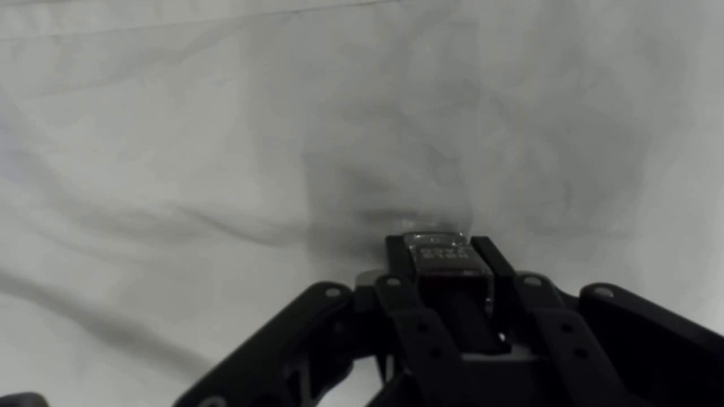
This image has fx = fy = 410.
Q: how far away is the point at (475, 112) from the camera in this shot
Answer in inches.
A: 6.7 in.
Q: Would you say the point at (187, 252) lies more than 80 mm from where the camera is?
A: Yes.
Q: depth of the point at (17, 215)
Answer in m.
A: 0.169 m.
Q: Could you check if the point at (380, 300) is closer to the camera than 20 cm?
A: Yes.
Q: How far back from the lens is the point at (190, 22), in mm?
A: 156 mm.
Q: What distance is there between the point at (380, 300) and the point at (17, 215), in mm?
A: 156 mm.
